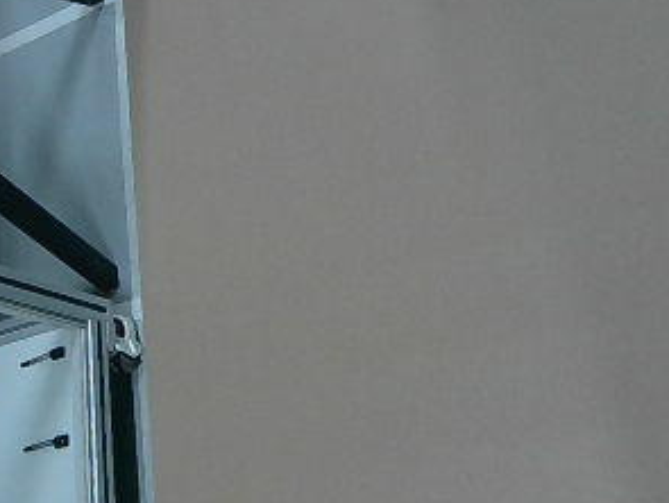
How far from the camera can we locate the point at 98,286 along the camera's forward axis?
163.7cm

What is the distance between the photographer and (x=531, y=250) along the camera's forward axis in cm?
52.9

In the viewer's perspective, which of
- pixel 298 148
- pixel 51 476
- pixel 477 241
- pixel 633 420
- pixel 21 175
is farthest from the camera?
pixel 21 175

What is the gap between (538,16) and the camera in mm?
549

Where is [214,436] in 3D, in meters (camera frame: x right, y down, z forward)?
(-0.066, 0.101, 0.584)

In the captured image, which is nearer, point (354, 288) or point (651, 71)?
point (651, 71)

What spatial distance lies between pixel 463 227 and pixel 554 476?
12.7cm

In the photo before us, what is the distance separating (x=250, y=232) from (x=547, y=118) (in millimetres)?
177

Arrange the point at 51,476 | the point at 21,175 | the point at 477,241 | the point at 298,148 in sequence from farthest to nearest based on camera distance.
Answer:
the point at 21,175 → the point at 51,476 → the point at 298,148 → the point at 477,241

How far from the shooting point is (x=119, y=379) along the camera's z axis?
5.204ft

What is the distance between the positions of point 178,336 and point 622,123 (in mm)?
270

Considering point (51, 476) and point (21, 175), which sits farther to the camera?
point (21, 175)

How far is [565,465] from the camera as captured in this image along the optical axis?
1.635ft

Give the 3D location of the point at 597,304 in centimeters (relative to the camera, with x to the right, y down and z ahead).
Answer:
(12.2, 2.4, 50.9)

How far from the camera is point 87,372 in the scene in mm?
1528

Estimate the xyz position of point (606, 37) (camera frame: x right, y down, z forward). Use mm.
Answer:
(135, -107, 532)

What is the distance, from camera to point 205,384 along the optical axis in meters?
0.595

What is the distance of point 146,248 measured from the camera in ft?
2.070

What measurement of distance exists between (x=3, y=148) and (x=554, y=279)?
4.922 ft

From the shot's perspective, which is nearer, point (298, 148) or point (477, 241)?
point (477, 241)

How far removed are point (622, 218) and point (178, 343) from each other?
0.254m

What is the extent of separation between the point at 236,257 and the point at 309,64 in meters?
0.119

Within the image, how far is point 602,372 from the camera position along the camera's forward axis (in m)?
0.501
